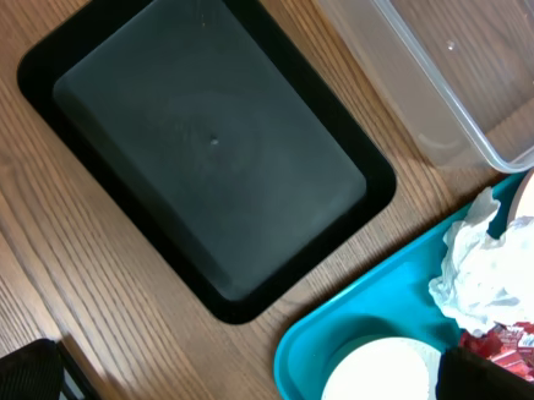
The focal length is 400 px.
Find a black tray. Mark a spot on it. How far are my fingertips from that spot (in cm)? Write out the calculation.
Where the fingertips would meet: at (247, 362), depth: about 9.5 cm
Black tray: at (238, 291), depth: about 35.4 cm
Ahead = object depth - fingertip depth = 35.4 - 9.5 = 25.9 cm
Right of the fingertips: about -1.1 cm
Down from the fingertips: about 2.8 cm
Straight-line distance = sqrt(ahead^2 + right^2 + down^2) = sqrt(25.9^2 + (-1.1)^2 + 2.8^2) = 26.1 cm
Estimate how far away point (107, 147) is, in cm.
34.3
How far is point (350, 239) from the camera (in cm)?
35.9
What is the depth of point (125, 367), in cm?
35.0
